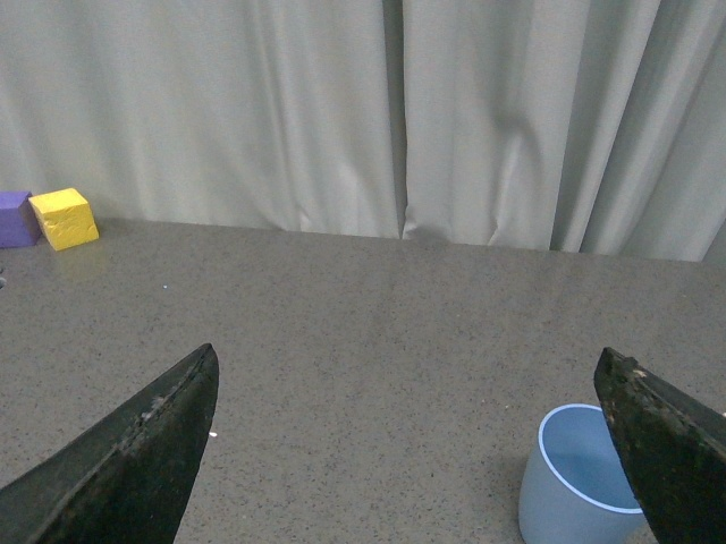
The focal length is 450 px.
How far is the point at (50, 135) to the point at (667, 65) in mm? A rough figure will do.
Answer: 828
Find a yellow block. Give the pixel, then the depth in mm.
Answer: (62, 218), 611 millimeters
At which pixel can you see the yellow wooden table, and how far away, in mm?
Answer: Not in frame.
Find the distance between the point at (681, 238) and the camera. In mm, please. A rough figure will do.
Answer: 692
